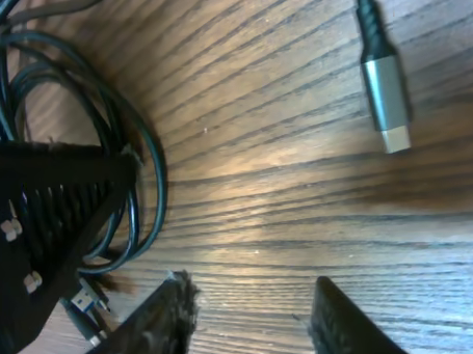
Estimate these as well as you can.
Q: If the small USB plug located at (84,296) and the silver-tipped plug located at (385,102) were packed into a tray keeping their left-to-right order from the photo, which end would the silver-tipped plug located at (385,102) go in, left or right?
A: Right
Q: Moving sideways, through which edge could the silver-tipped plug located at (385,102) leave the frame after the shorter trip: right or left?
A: Right
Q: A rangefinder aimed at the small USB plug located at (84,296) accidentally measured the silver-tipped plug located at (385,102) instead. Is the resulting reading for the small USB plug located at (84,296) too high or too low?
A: Too low
